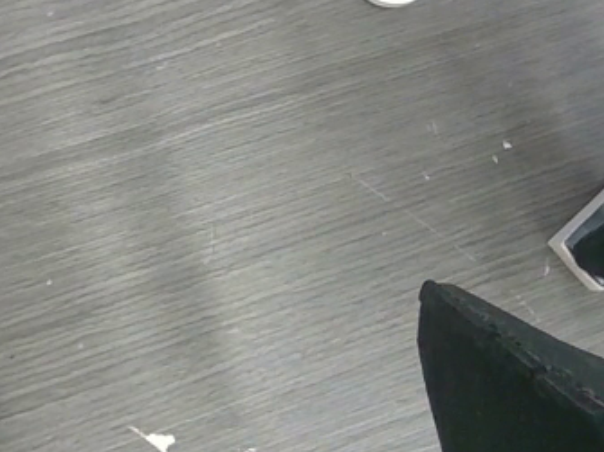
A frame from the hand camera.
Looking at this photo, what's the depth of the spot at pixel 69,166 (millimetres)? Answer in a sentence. The distance from the camera to the spot at pixel 69,166 is 326 millimetres.
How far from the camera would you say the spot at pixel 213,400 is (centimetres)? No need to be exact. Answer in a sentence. In this image, the depth of the spot at pixel 213,400 is roughly 34 centimetres.
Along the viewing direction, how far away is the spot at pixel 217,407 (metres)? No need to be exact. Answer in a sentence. The spot at pixel 217,407 lies at roughly 0.34 metres from the camera.
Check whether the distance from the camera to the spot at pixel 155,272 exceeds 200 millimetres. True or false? true
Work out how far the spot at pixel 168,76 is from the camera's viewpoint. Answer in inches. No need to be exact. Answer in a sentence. The spot at pixel 168,76 lies at roughly 13 inches from the camera.
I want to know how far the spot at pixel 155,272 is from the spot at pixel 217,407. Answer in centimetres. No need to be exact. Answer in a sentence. The 3D distance between the spot at pixel 155,272 and the spot at pixel 217,407 comes to 6 centimetres.
